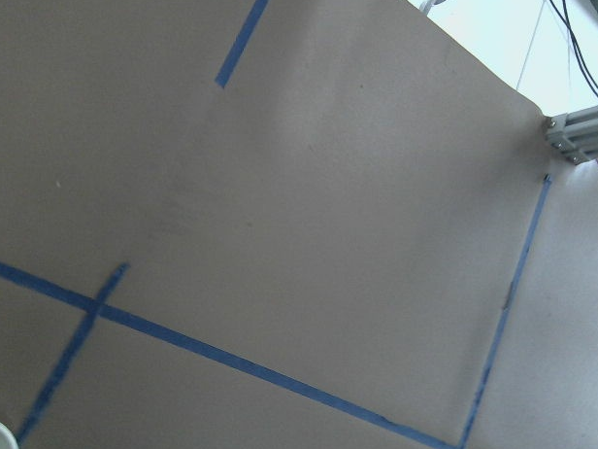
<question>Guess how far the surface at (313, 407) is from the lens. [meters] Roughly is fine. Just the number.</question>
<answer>0.39</answer>
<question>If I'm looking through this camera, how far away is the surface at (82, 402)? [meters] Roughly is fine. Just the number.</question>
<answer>0.33</answer>
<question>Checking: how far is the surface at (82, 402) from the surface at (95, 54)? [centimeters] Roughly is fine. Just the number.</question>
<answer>26</answer>
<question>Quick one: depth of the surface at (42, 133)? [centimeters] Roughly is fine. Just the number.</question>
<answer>33</answer>
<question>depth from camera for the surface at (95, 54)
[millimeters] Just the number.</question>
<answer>355</answer>
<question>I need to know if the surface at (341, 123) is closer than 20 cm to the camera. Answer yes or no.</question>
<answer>no</answer>
